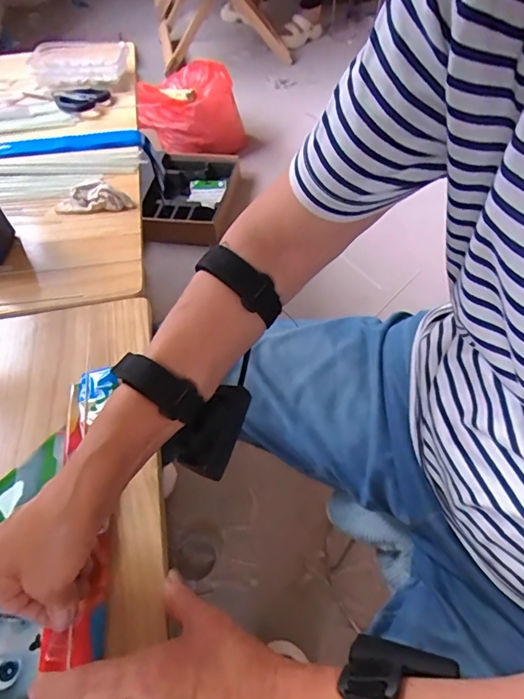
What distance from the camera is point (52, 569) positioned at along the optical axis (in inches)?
11.16

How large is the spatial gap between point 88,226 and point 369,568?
28.67 inches

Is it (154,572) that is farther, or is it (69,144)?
(69,144)

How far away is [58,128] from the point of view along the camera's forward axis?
783 mm

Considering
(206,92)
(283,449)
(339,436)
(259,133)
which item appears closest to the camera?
(339,436)

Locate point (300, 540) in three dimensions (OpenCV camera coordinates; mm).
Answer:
(73, 359, 866)

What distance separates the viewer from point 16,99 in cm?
83.6

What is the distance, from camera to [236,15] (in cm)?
221.9

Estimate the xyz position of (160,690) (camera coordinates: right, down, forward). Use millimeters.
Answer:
(-61, 205, 277)

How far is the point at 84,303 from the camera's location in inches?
21.68

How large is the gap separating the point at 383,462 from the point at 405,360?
0.315 feet

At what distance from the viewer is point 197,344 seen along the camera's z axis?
318mm

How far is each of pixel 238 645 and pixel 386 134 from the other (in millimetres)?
328

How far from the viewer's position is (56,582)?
28.7 centimetres

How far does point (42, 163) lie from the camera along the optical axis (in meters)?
0.715

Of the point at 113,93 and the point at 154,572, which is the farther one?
the point at 113,93

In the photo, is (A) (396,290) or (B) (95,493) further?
(A) (396,290)

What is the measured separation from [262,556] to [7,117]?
2.988 ft

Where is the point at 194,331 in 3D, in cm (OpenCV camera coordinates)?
(-4.6, -1.3, 31.6)

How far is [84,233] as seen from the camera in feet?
2.050

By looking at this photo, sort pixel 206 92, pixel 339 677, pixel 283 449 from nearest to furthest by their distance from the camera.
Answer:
pixel 339 677 → pixel 283 449 → pixel 206 92

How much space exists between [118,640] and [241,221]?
1.085 feet

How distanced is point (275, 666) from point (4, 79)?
40.95 inches
